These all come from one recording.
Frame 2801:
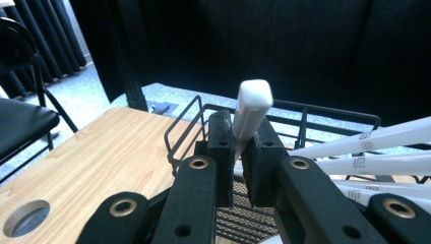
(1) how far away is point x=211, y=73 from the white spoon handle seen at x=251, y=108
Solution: 125 cm
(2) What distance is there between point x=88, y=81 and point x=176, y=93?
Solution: 91 cm
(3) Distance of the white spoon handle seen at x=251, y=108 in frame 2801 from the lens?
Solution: 7 cm
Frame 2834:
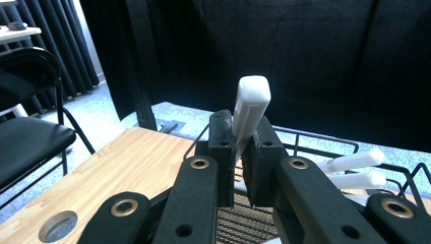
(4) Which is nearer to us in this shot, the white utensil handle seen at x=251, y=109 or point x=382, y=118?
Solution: the white utensil handle seen at x=251, y=109
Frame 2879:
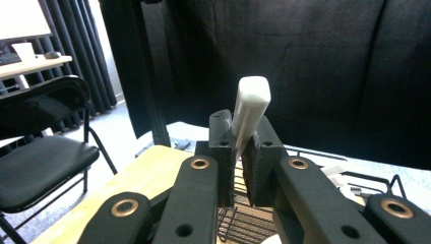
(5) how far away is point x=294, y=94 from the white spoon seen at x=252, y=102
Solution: 118 cm
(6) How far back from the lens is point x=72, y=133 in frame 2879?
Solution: 201 cm
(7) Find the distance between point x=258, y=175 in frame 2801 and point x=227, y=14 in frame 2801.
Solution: 112 cm
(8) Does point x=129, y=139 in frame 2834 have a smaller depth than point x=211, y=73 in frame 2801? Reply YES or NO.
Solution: YES
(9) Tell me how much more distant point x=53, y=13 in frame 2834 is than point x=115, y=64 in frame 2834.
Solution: 52 cm
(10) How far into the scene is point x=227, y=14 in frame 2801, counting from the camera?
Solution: 106 cm
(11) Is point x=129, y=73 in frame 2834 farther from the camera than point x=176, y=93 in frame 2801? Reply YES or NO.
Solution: NO
